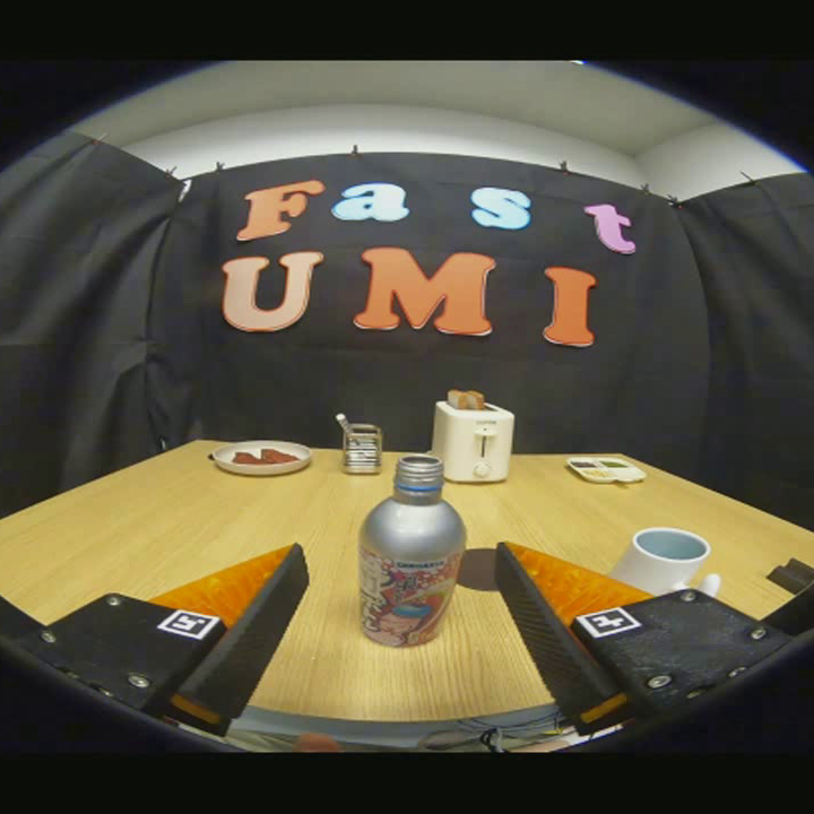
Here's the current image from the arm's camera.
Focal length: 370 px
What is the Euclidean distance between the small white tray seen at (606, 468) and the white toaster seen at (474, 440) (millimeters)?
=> Around 314 millimeters.
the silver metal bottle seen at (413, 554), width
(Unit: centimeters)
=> Around 6.1 centimeters.
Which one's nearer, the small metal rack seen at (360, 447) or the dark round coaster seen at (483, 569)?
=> The dark round coaster.
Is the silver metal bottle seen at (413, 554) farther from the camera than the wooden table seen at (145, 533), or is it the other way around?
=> The wooden table.
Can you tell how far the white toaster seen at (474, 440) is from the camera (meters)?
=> Around 0.595 meters.
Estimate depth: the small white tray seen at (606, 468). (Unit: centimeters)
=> Around 65.5 centimeters.
